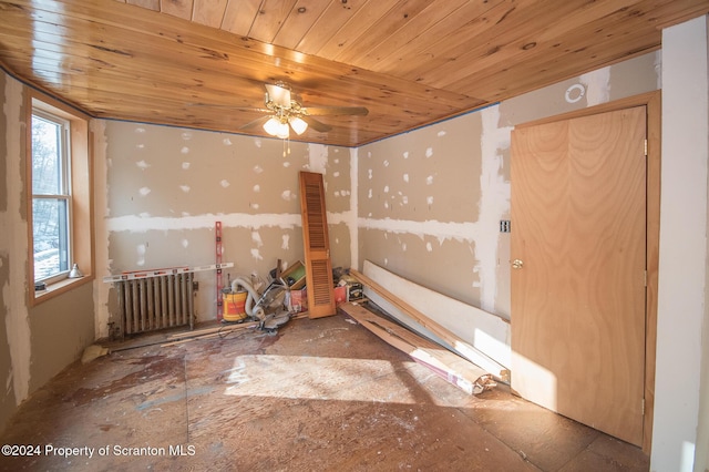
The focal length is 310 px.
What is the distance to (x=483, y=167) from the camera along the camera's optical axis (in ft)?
9.66

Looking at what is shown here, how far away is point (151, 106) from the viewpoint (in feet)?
9.85

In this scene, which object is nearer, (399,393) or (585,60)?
(585,60)

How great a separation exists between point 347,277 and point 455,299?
1.88 m

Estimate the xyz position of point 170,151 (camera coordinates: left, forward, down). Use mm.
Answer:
(2175, 3707, -999)

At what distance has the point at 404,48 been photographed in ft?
5.93

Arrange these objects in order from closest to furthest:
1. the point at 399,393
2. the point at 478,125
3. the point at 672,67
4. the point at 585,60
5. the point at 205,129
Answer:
the point at 672,67
the point at 585,60
the point at 399,393
the point at 478,125
the point at 205,129

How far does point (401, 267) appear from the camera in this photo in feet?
13.8

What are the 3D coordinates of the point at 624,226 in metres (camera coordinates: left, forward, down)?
(-1.65, 1.93, -0.06)

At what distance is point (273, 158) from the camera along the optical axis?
434 cm

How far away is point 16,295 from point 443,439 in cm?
311

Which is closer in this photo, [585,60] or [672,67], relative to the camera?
[672,67]

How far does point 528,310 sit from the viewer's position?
2.38m

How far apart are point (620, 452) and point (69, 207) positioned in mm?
4866

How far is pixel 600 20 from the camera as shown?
60.1 inches

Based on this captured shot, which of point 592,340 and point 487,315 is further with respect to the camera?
point 487,315

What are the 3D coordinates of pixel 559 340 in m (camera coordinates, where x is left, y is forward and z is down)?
(-1.45, 2.22, 0.74)

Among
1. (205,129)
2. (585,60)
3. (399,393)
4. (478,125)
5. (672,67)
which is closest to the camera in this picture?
(672,67)

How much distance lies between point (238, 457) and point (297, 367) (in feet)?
3.44

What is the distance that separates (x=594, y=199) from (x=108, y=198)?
4.49 metres

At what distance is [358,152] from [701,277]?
4.06 metres

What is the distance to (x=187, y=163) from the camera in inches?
150

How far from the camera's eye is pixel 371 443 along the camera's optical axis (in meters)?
1.94
